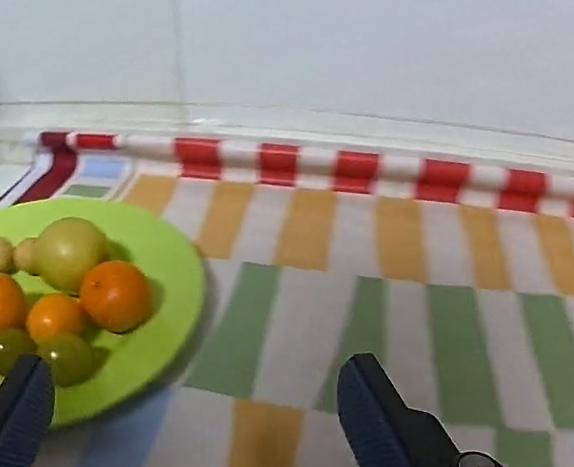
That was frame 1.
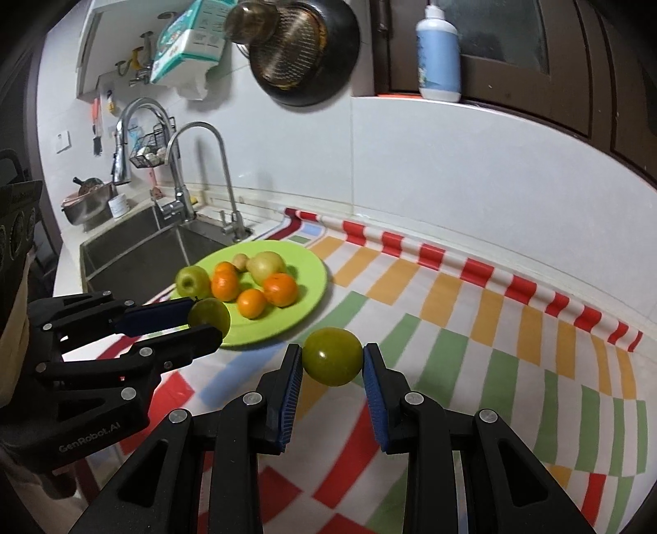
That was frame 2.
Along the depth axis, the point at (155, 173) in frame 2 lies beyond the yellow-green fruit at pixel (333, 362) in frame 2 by 79.2 centimeters.
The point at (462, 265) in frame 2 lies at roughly 33.0 centimeters from the camera.
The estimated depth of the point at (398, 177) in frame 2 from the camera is 34.8 centimeters.
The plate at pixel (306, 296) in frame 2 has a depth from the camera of 30.9 centimeters.
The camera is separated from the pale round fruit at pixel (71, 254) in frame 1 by 29.4 centimeters.
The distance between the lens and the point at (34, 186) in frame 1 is 44.4 centimeters.
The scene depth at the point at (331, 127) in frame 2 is 35.9 centimeters.
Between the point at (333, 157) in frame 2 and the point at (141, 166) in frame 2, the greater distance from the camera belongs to the point at (141, 166) in frame 2.
